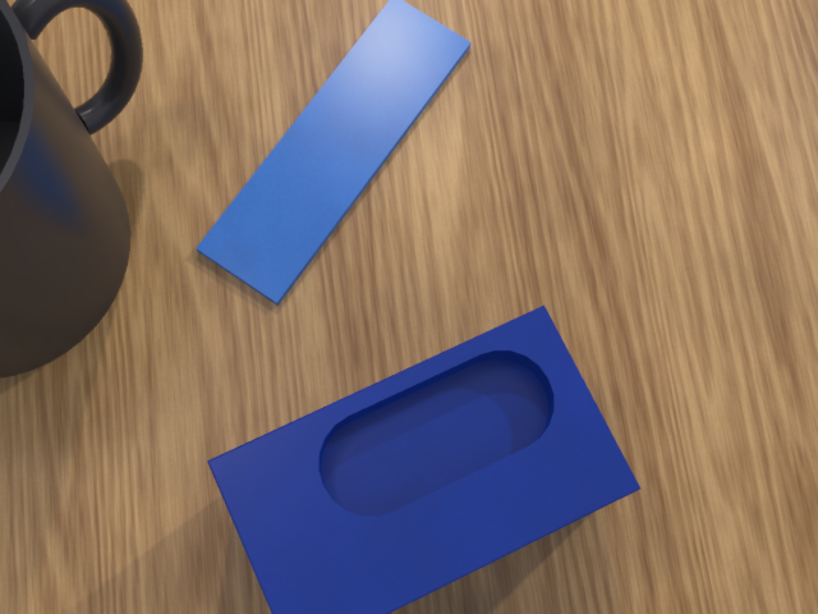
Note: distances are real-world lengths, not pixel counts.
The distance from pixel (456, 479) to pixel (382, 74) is 155 millimetres.
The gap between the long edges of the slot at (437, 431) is 28 millimetres.
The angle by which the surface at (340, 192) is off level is 0°.
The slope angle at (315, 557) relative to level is 0°.
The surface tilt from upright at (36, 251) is 1°.
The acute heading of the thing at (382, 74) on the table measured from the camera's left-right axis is 56°.
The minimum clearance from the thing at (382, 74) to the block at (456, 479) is 49 millimetres.
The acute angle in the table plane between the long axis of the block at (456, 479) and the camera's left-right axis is 25°.
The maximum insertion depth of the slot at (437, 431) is 11 millimetres.
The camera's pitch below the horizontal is 75°.
